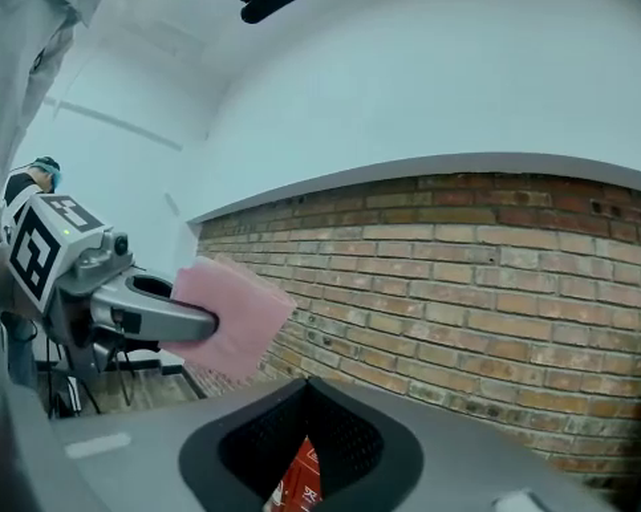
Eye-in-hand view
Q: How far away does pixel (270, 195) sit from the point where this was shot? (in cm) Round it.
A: The camera is 92cm from pixel (270, 195).
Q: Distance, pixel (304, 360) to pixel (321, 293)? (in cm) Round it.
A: Roughly 28cm.
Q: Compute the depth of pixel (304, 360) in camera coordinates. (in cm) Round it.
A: The depth is 73cm.
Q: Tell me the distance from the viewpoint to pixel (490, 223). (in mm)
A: About 476mm.
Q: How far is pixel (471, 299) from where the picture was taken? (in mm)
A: Its depth is about 466mm.
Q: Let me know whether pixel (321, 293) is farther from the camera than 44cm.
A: Yes.
